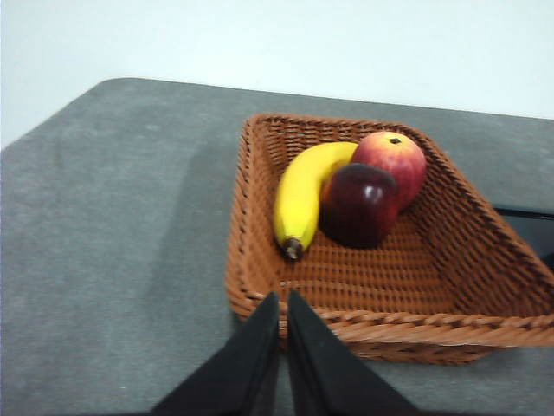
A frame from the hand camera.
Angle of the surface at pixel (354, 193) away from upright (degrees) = 38
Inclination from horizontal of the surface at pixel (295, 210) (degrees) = 13
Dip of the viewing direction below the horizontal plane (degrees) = 33
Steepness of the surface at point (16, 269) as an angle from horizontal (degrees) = 0
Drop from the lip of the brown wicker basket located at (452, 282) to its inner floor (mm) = 54
